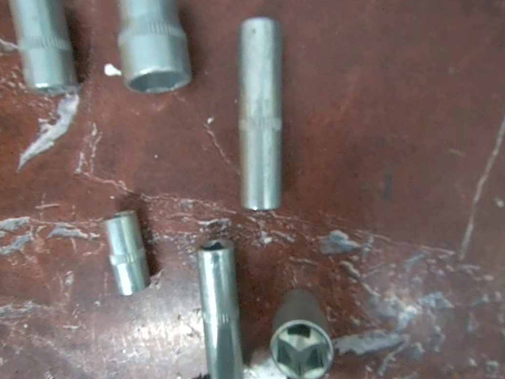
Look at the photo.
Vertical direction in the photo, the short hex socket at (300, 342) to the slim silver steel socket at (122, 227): up.
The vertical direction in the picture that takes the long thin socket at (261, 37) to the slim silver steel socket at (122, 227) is down.
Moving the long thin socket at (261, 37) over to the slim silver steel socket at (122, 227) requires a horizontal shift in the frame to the left.
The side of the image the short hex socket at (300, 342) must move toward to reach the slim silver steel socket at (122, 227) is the left.
